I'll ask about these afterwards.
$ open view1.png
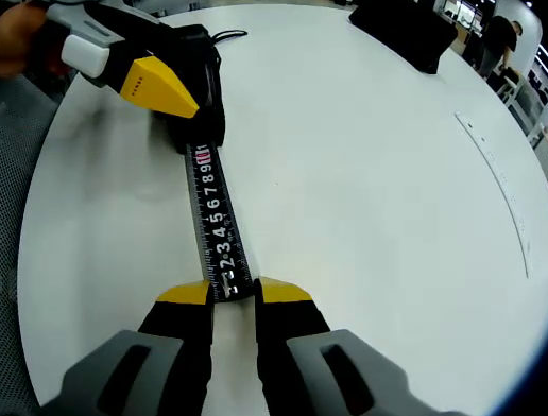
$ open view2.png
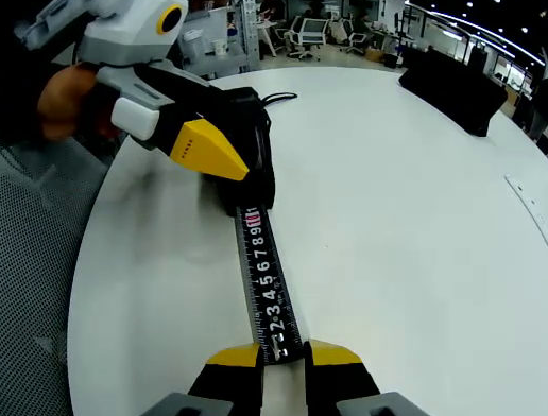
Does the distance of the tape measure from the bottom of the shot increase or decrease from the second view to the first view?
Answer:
increase
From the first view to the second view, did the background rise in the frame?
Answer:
no
